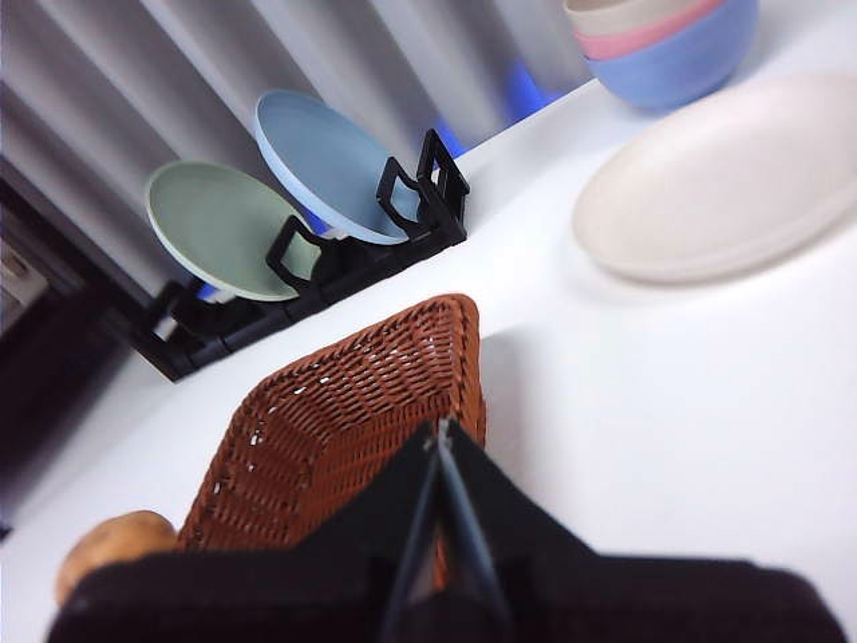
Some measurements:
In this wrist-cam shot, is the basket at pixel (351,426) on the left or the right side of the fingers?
left
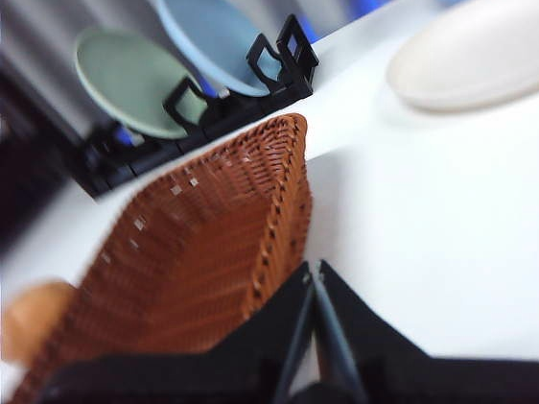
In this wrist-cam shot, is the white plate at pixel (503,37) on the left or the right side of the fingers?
right
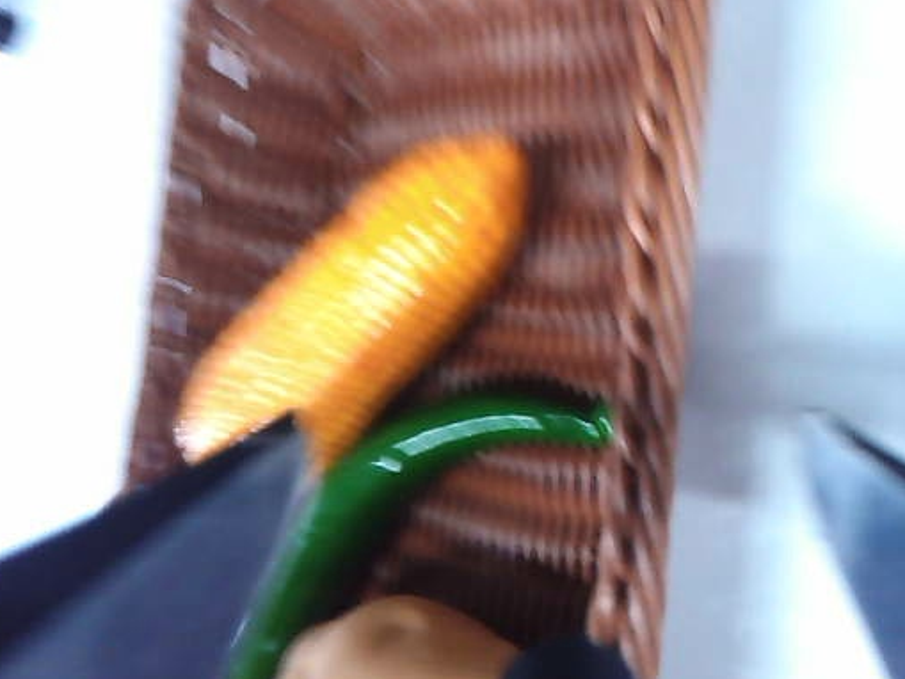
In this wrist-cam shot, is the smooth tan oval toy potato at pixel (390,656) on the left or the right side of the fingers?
left
